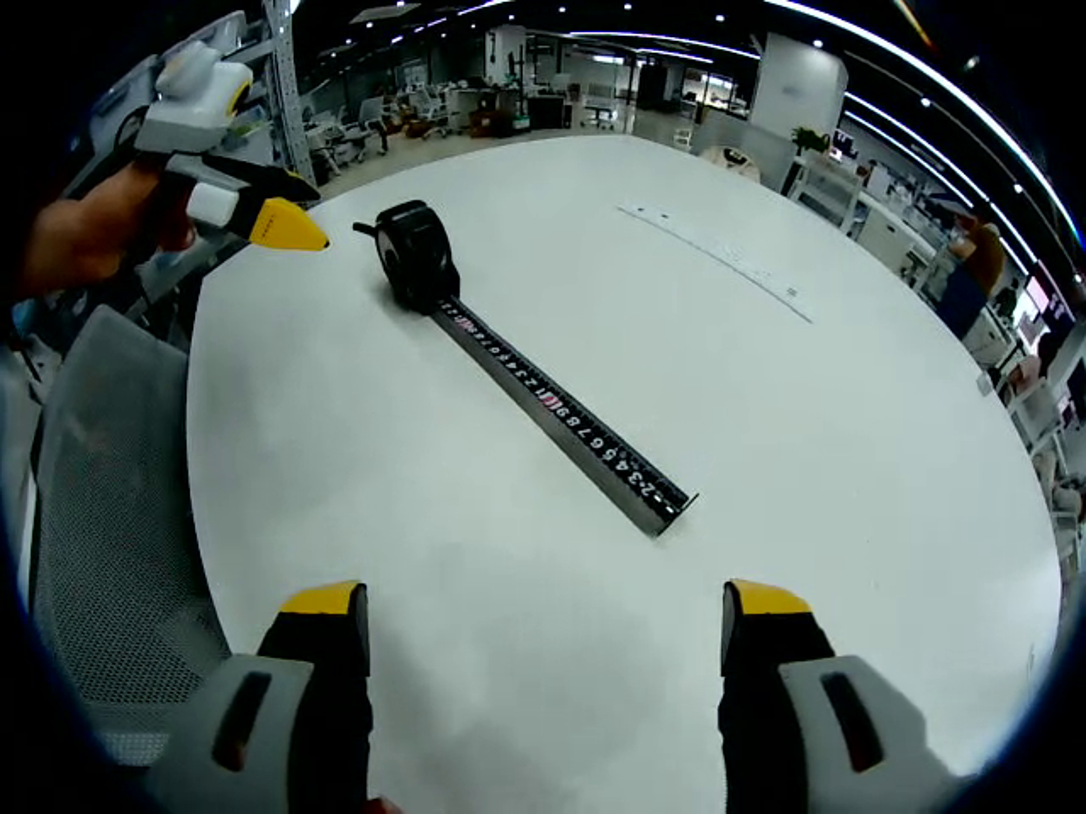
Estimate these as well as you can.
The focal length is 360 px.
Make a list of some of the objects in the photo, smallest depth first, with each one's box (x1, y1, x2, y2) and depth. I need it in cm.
- black tape measure: [355, 200, 692, 536]; 23.7 cm
- white ruler: [618, 205, 813, 322]; 34.8 cm

